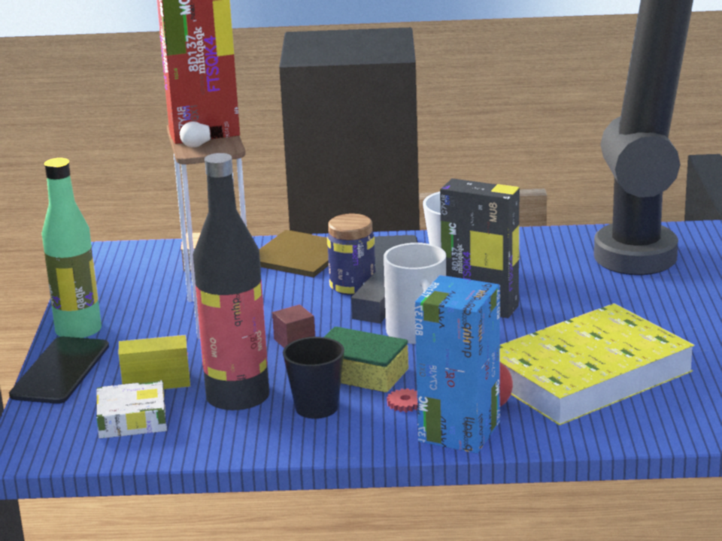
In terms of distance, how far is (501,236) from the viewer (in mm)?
1943

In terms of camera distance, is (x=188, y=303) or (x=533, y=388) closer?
(x=533, y=388)

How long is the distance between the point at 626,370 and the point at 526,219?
237.1 centimetres

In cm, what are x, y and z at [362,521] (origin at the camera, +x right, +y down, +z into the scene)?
(0.2, 50.7, 312.2)

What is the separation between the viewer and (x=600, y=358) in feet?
5.939

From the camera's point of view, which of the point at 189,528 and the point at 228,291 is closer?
the point at 228,291

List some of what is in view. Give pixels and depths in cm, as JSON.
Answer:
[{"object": "jar", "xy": [350, 252], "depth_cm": 203.5}, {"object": "block", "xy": [292, 324], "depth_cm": 191.8}]

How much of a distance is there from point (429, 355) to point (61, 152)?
11.961 feet

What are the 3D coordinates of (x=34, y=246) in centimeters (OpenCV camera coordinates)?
(-93.8, -6.8, 443.1)

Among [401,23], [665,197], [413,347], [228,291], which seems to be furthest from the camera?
[401,23]

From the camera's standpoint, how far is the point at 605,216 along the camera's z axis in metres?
4.469

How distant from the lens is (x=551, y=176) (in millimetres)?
4763

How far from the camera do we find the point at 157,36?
6315 millimetres

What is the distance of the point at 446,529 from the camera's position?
3.085 metres

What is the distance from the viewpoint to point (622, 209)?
208.2 cm

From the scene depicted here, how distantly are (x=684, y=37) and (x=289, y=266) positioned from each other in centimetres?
61.2

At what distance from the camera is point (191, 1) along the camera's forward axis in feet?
6.022

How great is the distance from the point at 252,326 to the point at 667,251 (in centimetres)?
63.0
